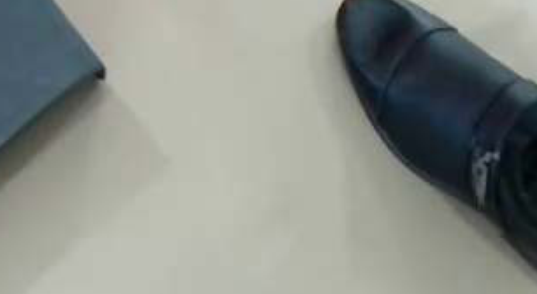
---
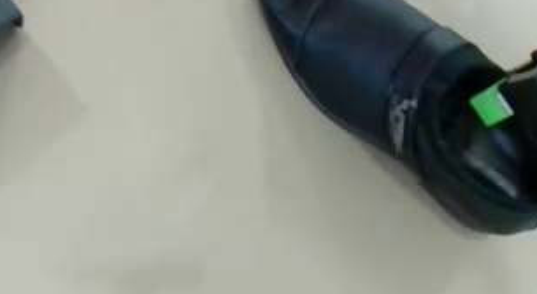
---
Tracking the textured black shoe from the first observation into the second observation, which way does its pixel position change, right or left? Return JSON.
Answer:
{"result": "left"}
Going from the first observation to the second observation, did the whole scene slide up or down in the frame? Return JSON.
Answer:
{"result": "up"}
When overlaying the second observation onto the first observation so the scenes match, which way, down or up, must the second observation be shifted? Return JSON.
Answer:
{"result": "down"}
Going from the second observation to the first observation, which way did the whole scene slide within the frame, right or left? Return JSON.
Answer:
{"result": "right"}
